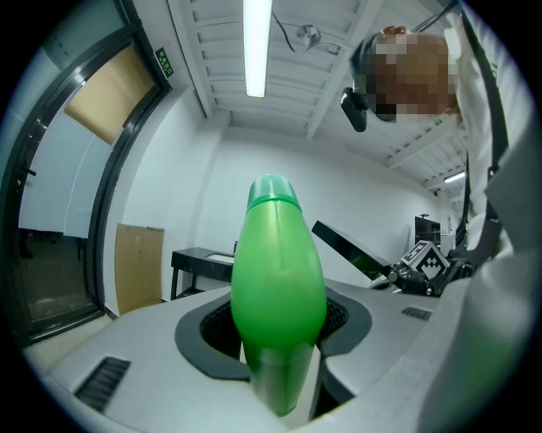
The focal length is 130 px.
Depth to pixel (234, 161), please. Roughly 64.2 inches.
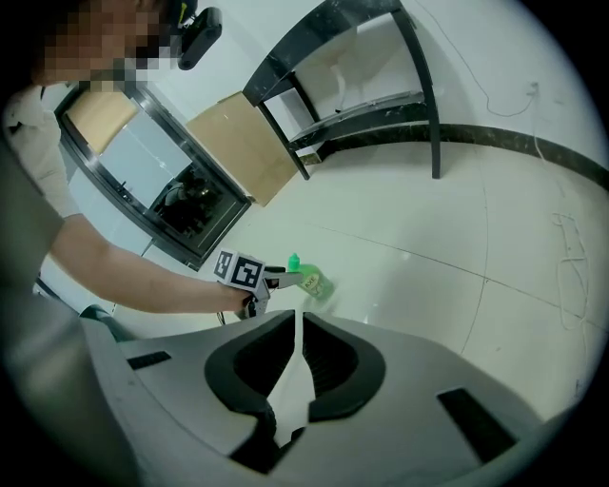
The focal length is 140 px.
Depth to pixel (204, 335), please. Roughly 2.4 inches.
